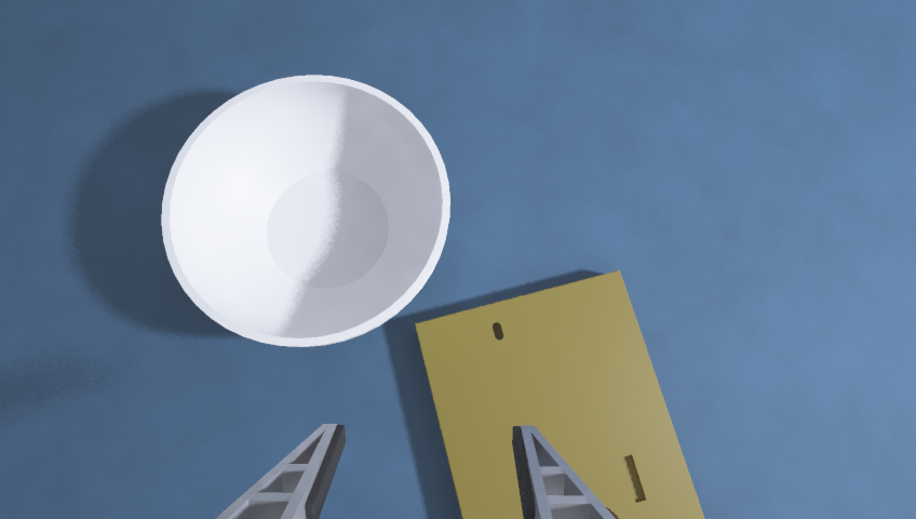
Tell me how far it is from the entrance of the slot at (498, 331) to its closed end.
7 millimetres.
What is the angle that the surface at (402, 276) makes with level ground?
46 deg.
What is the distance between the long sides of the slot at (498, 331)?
5 millimetres.
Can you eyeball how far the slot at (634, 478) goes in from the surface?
3 millimetres.
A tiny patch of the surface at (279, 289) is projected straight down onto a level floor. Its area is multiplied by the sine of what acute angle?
56 deg.
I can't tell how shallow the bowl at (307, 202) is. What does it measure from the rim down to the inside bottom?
50 millimetres.
